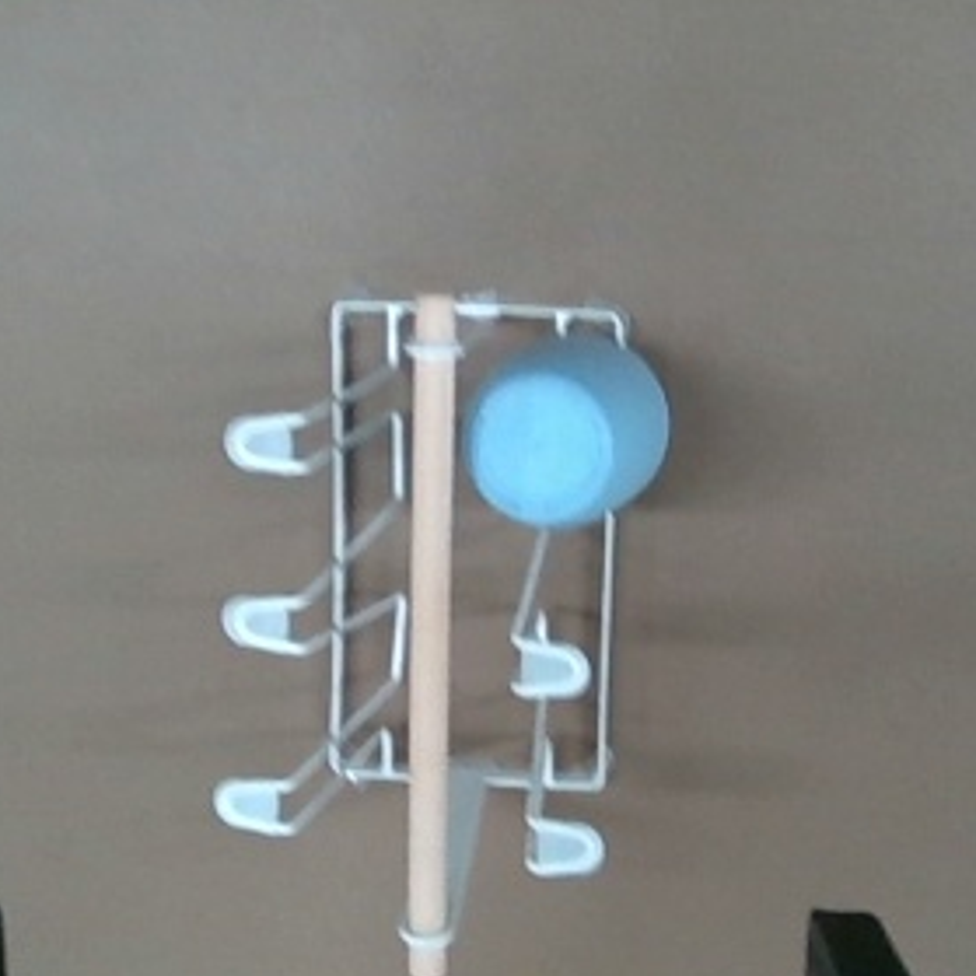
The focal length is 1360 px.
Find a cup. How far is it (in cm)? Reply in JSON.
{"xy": [564, 428], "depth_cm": 46.9}
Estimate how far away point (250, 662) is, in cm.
67.0
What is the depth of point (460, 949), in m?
0.69
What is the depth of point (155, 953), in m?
0.70
